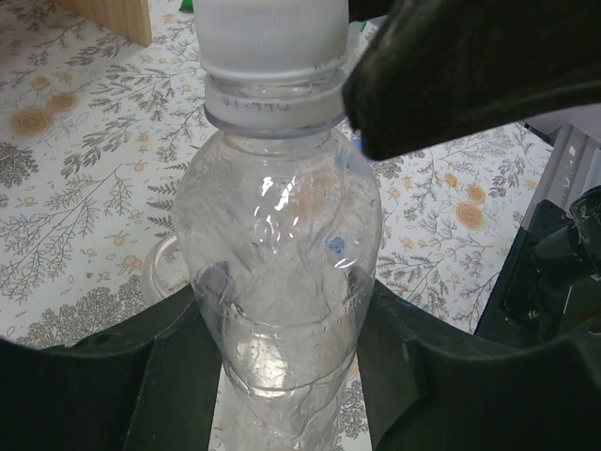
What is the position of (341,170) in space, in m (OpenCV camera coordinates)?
(0.011, -0.013, 0.083)

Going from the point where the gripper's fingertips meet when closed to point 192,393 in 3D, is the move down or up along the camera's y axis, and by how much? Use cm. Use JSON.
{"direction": "down", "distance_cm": 2.6}

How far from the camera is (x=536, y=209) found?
50.6cm

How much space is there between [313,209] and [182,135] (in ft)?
1.287

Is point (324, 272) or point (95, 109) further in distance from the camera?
point (95, 109)

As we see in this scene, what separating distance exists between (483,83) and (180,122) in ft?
1.443

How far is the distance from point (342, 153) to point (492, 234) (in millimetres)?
458

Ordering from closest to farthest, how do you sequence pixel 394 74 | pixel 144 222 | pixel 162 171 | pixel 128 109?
pixel 394 74 → pixel 144 222 → pixel 162 171 → pixel 128 109

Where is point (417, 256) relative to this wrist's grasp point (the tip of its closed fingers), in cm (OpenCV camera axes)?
(14.6, 1.4, 28.0)

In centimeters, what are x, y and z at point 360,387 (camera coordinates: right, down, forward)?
(6.4, 15.1, 34.8)

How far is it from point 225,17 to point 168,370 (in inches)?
2.78

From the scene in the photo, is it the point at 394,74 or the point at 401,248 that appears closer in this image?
the point at 394,74

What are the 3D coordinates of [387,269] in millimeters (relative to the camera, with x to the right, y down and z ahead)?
(105, 45, 413)

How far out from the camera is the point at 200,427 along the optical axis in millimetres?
106

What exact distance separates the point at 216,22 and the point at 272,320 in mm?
61

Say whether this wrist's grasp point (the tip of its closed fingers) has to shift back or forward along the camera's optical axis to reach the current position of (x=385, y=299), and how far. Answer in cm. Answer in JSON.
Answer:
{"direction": "back", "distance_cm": 4.6}

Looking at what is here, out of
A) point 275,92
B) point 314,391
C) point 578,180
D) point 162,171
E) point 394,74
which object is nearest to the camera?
point 394,74

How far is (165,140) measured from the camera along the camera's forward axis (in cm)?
42.4

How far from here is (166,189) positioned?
1.301 feet

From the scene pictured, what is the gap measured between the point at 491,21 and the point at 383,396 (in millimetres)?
86

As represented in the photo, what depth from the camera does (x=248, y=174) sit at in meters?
0.076

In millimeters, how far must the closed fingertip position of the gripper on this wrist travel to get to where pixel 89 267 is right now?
272

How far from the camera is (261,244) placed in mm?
78

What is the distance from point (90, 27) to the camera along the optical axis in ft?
1.564

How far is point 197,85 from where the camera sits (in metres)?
0.471

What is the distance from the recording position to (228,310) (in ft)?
0.284

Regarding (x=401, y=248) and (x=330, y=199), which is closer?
(x=330, y=199)
